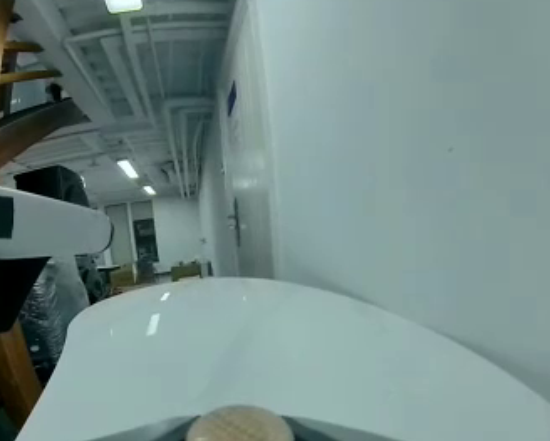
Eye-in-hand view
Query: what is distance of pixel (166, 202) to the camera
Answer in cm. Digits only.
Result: 294.9
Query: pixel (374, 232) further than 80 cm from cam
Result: No.
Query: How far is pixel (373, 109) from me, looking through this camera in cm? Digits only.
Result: 45.3
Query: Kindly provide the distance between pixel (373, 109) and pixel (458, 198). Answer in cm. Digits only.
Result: 23.7
